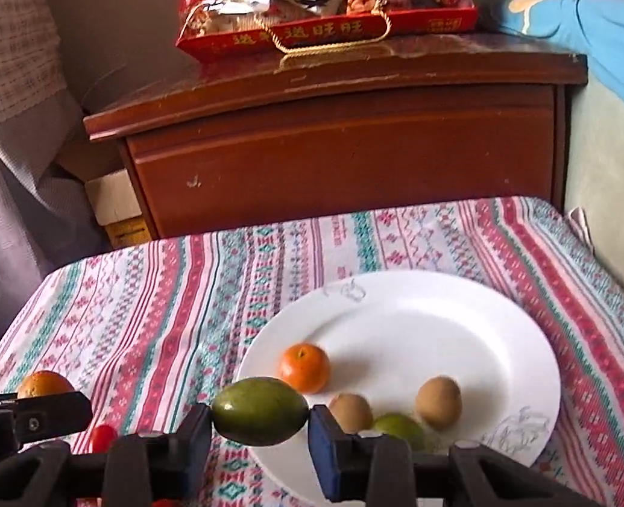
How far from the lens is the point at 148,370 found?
0.31 meters

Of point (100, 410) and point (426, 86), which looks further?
point (426, 86)

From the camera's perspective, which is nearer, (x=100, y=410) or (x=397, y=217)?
(x=100, y=410)

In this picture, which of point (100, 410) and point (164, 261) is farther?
point (164, 261)

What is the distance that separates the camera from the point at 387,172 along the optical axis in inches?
16.82

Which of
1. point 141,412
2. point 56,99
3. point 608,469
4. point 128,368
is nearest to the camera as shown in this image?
point 608,469

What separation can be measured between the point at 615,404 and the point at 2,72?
2.495ft

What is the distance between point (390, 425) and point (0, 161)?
58.4 centimetres

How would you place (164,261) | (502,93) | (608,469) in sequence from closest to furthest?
(608,469)
(502,93)
(164,261)

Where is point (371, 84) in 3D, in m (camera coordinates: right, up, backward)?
(0.054, 0.147, -0.369)

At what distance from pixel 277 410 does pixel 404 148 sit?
1.089ft

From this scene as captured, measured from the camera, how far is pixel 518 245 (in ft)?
1.24

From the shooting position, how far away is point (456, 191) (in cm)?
43.3

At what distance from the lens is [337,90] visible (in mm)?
374

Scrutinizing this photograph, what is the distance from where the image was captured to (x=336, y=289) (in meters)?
0.35

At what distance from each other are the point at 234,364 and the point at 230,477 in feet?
0.31

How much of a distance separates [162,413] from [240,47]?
1.648ft

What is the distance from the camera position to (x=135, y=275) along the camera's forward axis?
1.406 ft

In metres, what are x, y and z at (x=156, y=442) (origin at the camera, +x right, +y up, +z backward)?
(-0.035, -0.043, -0.093)

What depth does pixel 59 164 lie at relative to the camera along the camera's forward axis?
58.7 centimetres

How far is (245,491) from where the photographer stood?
0.712ft

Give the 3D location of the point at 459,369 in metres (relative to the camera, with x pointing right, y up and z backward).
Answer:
(0.096, -0.071, -0.271)

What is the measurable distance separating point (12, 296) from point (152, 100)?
1.338 ft
